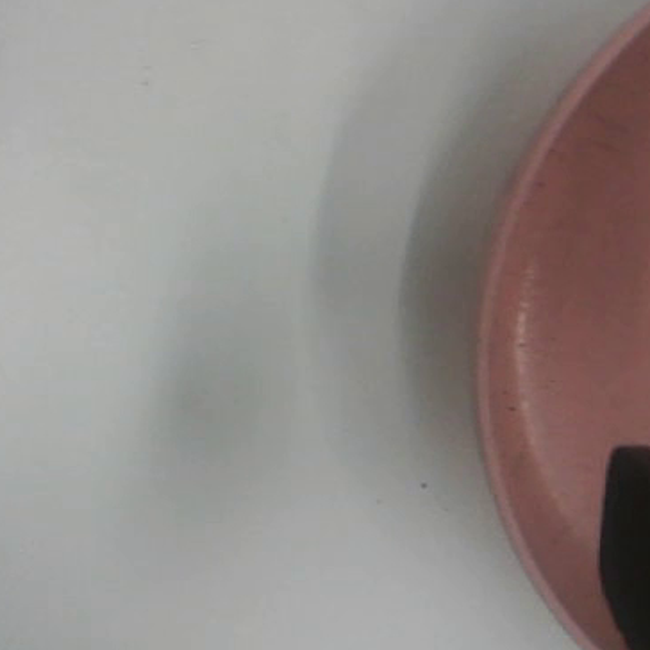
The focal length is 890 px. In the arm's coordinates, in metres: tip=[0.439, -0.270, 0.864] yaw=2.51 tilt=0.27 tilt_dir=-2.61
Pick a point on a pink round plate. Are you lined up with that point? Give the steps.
Pink round plate: pixel (618, 304)
Spot straight below the gripper: (208, 364)
Gap right in the picture ≈ 0.105 m
Gap up in the picture ≈ 0.015 m
Picture right, in the arm's axes = (cos(yaw), sin(yaw)) = (cos(2.51), sin(2.51)) = (-0.807, 0.590)
Picture up, in the arm's axes = (-sin(yaw), cos(yaw)) = (-0.590, -0.807)
Move = gap right × picture right + gap up × picture up = 0.105 × (-0.807, 0.590) + 0.015 × (-0.590, -0.807) = (-0.094, 0.050) m
Target = tip + move = (0.439, -0.270) + (-0.094, 0.050) = (0.345, -0.220) m
Distance to move = √((-0.094)² + 0.050²) = 0.106 m
Lined up (within 0.02 m)? 0.106 ≥ 0.02, so no
